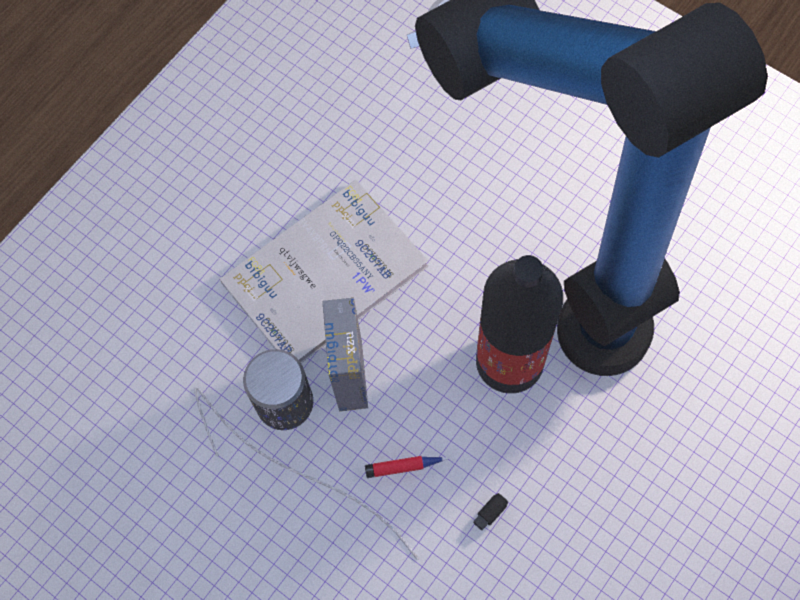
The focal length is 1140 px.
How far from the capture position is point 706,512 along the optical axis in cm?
138.6

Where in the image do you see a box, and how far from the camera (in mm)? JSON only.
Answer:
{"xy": [345, 354], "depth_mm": 1303}

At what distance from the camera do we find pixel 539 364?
1.367 meters

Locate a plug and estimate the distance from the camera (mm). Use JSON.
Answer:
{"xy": [491, 511], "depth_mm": 1373}

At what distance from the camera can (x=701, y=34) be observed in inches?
35.65

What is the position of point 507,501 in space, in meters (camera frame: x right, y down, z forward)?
(0.131, 0.245, 1.381)

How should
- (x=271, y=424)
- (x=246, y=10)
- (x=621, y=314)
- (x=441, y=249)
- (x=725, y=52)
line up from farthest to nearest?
1. (x=246, y=10)
2. (x=441, y=249)
3. (x=271, y=424)
4. (x=621, y=314)
5. (x=725, y=52)

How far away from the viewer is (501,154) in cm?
156.8

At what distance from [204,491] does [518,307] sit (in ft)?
1.578

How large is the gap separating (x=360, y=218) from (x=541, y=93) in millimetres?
322

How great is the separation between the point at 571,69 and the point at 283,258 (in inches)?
23.92

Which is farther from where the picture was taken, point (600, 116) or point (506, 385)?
point (600, 116)

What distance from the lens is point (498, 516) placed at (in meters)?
1.381

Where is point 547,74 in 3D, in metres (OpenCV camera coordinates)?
(0.133, -0.203, 1.025)

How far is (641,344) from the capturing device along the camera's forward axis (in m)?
1.428

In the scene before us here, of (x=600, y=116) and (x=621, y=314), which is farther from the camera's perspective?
(x=600, y=116)

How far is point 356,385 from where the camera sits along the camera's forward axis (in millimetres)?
1346

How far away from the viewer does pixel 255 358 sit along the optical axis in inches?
53.42

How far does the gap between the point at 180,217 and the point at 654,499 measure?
72.4cm
